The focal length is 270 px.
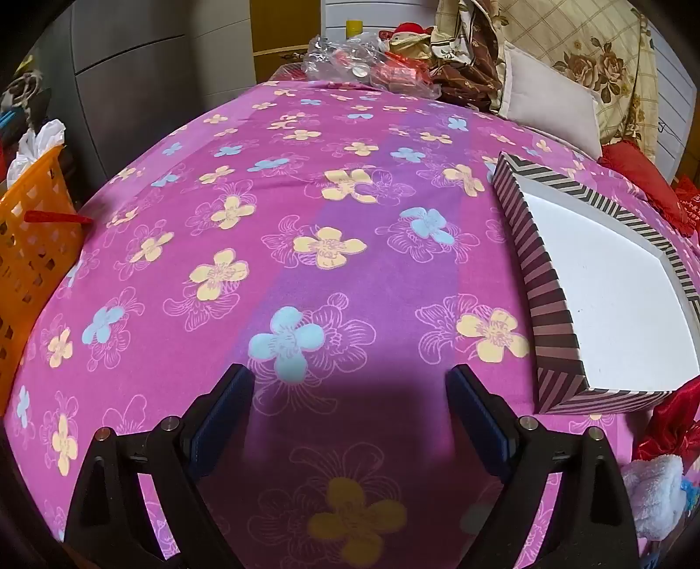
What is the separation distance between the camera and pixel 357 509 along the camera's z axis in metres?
0.082

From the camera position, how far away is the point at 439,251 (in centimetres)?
16.6

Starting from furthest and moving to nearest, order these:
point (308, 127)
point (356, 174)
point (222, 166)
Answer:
1. point (308, 127)
2. point (222, 166)
3. point (356, 174)

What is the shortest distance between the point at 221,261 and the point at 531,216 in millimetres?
201

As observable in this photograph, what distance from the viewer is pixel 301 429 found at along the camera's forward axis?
0.336 feet

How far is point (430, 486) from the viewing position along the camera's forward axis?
86mm

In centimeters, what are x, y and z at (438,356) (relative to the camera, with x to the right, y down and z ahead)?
(4.2, 3.0, 12.3)

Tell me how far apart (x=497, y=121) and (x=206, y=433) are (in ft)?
2.186

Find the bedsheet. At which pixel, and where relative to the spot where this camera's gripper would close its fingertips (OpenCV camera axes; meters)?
[332, 210], offset (-0.013, -0.096, 0.061)

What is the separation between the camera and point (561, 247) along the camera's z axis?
0.569ft

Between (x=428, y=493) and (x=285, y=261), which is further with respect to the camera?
(x=285, y=261)

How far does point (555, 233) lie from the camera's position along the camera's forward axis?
7.23 inches

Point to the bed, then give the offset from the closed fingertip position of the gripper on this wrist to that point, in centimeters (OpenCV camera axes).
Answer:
[306, 262], offset (-2.6, -5.4, 2.9)

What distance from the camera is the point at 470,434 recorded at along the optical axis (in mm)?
86

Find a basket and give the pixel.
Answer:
[31, 244]

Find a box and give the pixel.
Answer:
(613, 285)

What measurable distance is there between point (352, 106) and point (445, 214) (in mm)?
342

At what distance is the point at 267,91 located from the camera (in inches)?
16.74

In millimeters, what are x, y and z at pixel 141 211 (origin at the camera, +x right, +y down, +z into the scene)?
(-216, -85, 206)

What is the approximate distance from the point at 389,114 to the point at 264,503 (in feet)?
1.594

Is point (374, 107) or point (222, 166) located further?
point (374, 107)
